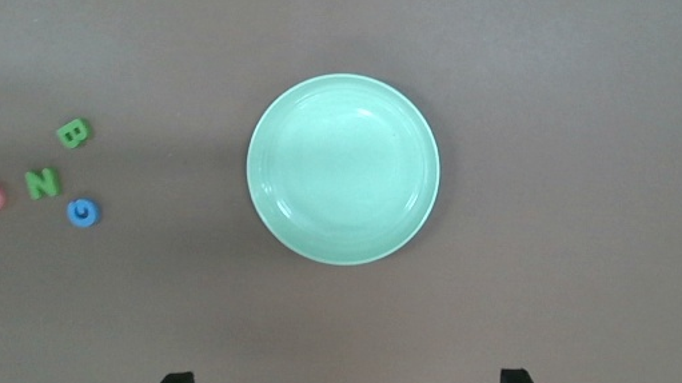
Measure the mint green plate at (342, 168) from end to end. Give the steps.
True span ≈ 19.7 cm
Edges: (247, 169), (438, 169)
Span in the image = 438 - 247 = 191 px
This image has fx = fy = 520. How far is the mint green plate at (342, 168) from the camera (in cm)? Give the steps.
Depth = focal length × true span / span in the image = 520 × 19.7 / 191 = 53.6 cm
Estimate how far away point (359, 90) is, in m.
0.530
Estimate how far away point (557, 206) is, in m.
0.554
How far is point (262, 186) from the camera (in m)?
0.543
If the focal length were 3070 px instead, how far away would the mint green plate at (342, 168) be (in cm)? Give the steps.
Depth = focal length × true span / span in the image = 3070 × 19.7 / 191 = 316.6 cm
